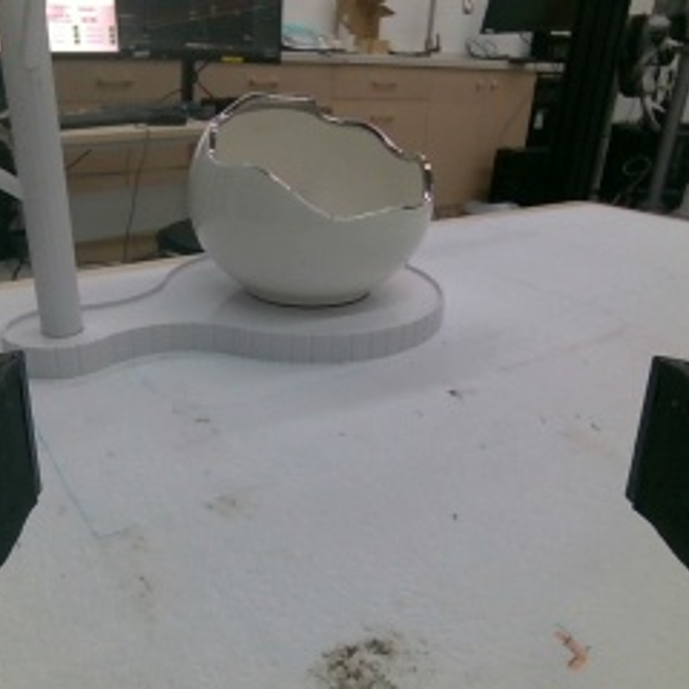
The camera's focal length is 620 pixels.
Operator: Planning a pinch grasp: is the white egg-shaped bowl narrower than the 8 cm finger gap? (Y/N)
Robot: N.
